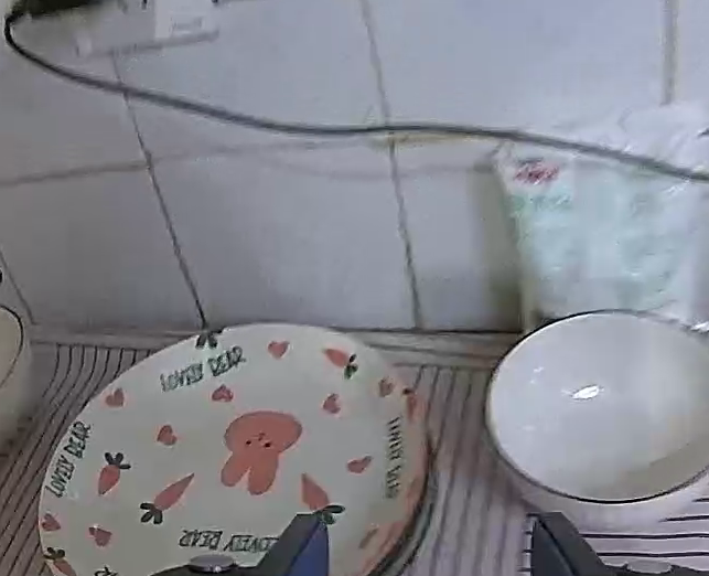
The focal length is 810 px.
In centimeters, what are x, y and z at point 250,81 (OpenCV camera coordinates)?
(-5.6, -10.9, 42.4)

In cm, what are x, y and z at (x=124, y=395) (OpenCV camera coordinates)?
(-12.6, 5.6, 43.4)

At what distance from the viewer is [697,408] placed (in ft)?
1.19

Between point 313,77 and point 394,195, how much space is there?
0.08 metres

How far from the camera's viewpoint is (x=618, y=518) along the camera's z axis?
32.4cm

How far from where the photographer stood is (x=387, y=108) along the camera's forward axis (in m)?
0.42

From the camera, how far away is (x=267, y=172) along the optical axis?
45.7cm

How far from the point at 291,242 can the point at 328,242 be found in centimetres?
2.2

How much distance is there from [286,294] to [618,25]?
253mm

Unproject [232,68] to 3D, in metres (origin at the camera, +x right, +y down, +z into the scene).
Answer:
(-0.066, -0.116, 0.423)

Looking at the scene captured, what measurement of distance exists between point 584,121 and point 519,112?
0.109 feet

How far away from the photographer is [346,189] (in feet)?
1.49

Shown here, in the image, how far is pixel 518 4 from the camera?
0.37m

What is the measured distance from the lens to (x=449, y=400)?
442 millimetres

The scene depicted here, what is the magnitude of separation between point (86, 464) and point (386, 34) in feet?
0.87

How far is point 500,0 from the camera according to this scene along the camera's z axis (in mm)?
369

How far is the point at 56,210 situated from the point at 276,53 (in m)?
0.19

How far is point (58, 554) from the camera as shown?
1.167 ft
